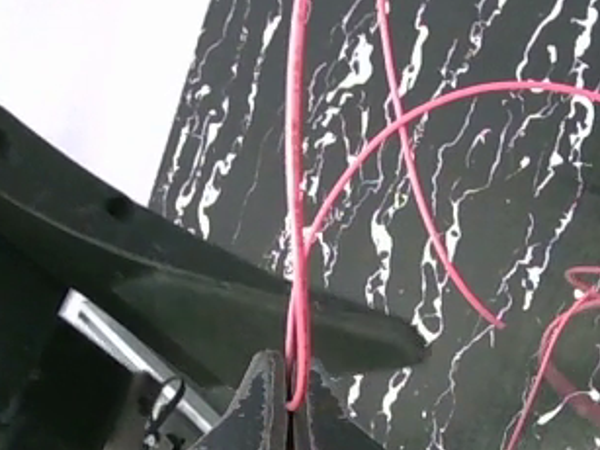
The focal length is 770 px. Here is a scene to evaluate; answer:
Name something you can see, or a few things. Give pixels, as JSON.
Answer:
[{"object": "thin pink-red wire cable", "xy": [294, 184]}]

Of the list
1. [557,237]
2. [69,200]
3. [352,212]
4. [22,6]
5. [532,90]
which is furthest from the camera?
[22,6]

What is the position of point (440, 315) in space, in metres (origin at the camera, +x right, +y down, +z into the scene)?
(0.094, 0.061, 0.508)

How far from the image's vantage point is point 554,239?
0.46 m

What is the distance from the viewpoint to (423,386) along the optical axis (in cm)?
50.8

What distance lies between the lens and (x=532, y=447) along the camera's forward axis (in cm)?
44.4

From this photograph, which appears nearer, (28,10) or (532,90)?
(532,90)

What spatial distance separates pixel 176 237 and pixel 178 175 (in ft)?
1.92

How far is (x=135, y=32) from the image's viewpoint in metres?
0.80

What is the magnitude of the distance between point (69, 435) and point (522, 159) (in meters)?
0.36

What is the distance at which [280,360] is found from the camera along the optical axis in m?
0.14

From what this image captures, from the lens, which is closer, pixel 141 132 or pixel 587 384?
pixel 587 384

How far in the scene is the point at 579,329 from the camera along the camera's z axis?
0.43m

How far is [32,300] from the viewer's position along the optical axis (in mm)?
189

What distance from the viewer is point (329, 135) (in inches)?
24.11

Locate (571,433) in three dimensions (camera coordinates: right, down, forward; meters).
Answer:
(0.155, 0.119, 0.428)

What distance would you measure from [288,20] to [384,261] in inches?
9.72

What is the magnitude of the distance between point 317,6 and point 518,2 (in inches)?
7.72
